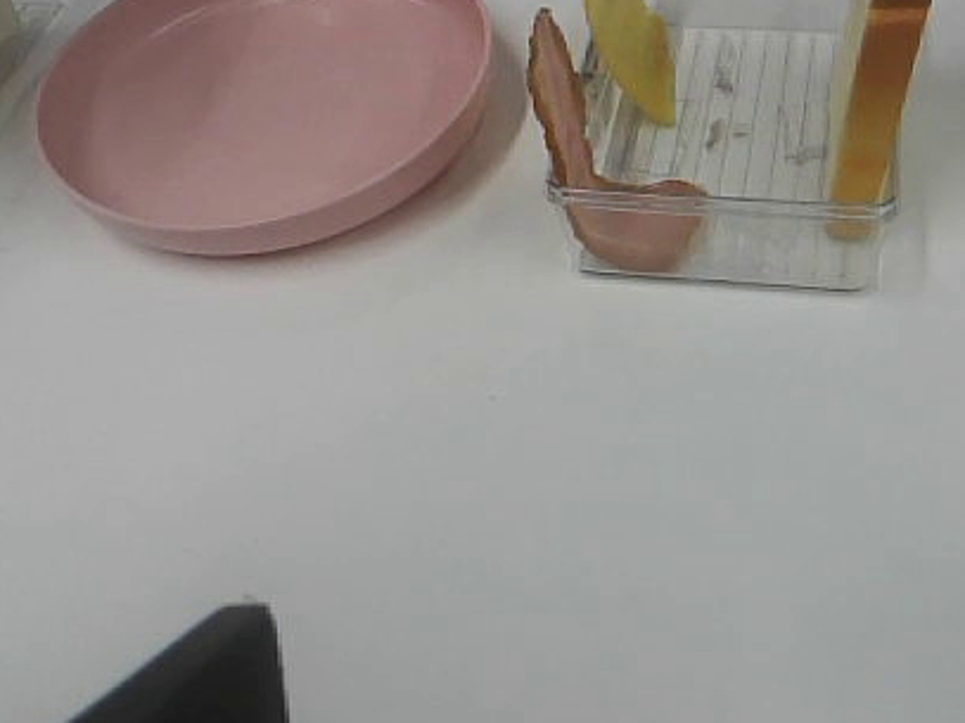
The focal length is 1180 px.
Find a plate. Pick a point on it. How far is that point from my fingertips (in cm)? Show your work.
Where the fingertips would meet: pixel (640, 668), depth ≈ 12.0 cm
Plate: pixel (271, 86), depth ≈ 56.8 cm
Forward = object depth - fingertip depth = 56.8 - 12.0 = 44.8 cm
Right of the fingertips ≈ -17.5 cm
Down from the fingertips ≈ -16.2 cm
Total distance = √(forward² + right² + down²) = √(44.8² + (-17.5)² + (-16.2)²) = 50.8 cm
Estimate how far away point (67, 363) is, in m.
0.47
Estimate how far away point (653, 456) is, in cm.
42.8
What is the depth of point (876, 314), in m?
0.46
